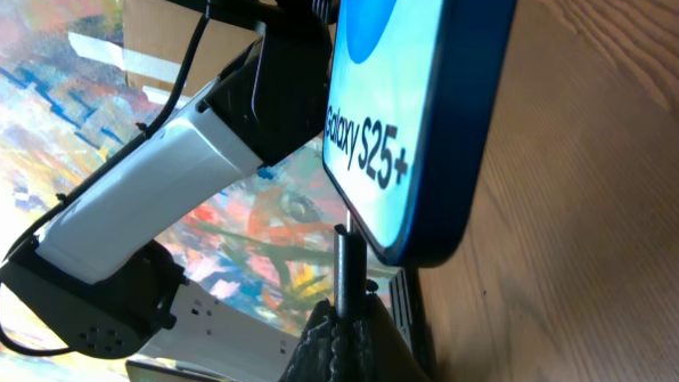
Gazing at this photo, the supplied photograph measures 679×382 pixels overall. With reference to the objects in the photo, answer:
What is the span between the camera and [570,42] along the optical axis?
0.406 meters

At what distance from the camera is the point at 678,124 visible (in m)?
0.277

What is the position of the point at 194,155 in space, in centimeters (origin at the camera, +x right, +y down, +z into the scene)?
(-9.5, -2.3, 24.1)

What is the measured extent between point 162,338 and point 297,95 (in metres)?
0.250

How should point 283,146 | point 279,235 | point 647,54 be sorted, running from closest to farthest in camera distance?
point 283,146, point 647,54, point 279,235

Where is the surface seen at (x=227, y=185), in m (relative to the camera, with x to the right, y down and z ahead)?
(-0.078, -0.004, 0.257)

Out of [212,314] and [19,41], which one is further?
[19,41]

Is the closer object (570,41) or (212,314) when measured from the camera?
(212,314)

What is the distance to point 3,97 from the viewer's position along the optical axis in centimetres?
85.2

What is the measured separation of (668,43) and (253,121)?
0.340 metres

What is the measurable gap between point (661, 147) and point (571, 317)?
15.6 centimetres

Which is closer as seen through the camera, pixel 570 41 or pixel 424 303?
pixel 570 41

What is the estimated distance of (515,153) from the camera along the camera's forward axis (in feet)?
1.463

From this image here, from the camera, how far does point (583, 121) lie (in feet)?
1.183

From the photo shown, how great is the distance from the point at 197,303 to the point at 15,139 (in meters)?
0.935

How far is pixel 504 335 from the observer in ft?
1.276

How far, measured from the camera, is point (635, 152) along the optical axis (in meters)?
0.304

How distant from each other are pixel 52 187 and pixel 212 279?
0.584 m

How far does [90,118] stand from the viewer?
88.3 cm

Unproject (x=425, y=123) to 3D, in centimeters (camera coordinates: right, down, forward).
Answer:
(0.9, -0.7, 3.9)

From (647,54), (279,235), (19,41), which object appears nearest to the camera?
(647,54)

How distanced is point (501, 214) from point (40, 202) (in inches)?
50.28

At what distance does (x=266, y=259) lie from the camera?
1263 millimetres
